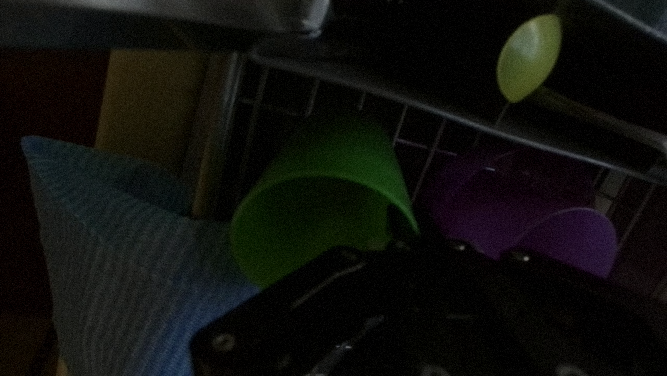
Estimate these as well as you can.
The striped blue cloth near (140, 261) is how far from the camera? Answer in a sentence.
The camera's distance to the striped blue cloth near (140, 261) comes out to 16.9 cm.

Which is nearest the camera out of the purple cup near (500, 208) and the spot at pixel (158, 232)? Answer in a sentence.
Between the purple cup near (500, 208) and the spot at pixel (158, 232), the one more in the foreground is the spot at pixel (158, 232).

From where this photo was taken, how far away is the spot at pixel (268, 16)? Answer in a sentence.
From the lens, the spot at pixel (268, 16) is about 11.4 cm away.

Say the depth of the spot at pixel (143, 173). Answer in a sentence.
From where the picture was taken, the spot at pixel (143, 173) is about 22.1 cm away.

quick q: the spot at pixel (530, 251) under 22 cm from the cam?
yes

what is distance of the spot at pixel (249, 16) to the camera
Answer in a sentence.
In this image, the depth of the spot at pixel (249, 16) is roughly 10.6 cm.

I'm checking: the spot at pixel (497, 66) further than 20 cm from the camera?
no

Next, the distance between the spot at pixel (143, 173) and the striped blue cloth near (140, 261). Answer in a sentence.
From the spot at pixel (143, 173) to the striped blue cloth near (140, 261) it is 7.1 cm.

